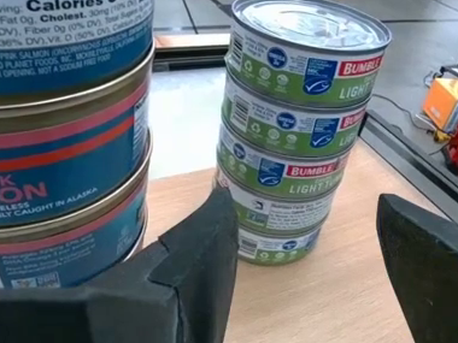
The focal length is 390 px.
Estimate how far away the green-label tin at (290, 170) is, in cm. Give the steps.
Real size ≈ 7.6 cm
Opposite edges: (217, 153), (338, 182)
Size in the image = √((338 - 217)² + (182 - 153)²) = 124 px
Distance = focal length × real size / size in the image = 390 × 7.6 / 124 = 23.9 cm
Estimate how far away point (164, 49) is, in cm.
84.6
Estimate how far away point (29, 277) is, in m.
0.126
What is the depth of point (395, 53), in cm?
365.4
